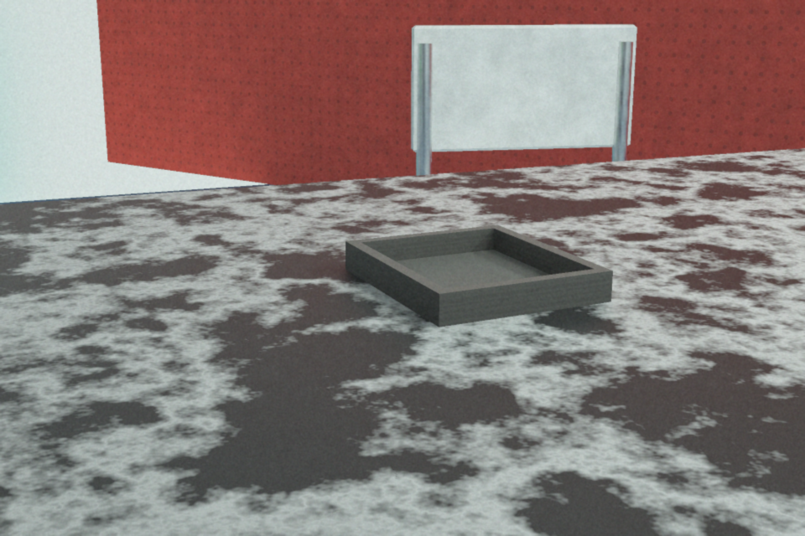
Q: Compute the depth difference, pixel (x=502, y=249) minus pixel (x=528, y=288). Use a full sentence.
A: The distance from the camera to pixel (x=502, y=249) exceeds that to pixel (x=528, y=288) by 0.092 m.
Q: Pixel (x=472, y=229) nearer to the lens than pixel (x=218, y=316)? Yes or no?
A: No
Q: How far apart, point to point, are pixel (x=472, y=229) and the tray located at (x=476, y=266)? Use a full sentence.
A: The straight-line distance between pixel (x=472, y=229) and the tray located at (x=476, y=266) is 0.035 m.
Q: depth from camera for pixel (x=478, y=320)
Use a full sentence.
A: Pixel (x=478, y=320) lies at roughly 0.451 m from the camera.
